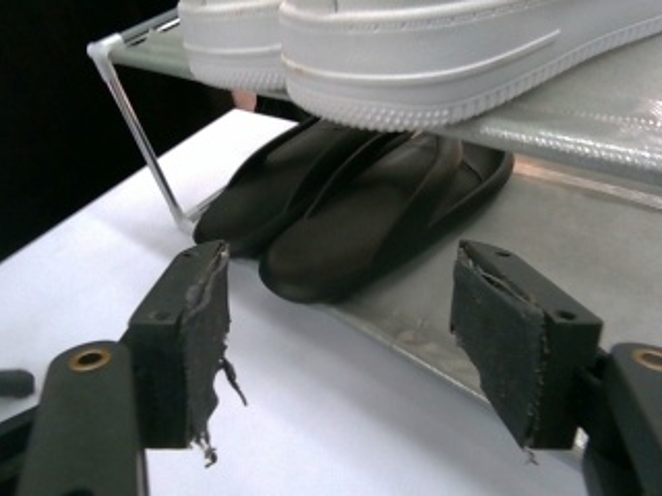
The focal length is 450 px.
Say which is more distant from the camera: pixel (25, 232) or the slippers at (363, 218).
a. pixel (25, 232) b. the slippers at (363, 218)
a.
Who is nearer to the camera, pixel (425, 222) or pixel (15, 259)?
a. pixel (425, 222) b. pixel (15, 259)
a.
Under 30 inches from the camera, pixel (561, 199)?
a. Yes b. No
a.
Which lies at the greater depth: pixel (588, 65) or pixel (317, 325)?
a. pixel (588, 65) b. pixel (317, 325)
b.
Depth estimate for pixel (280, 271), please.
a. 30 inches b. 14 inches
b.
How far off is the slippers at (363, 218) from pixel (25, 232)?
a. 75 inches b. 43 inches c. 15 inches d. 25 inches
b.
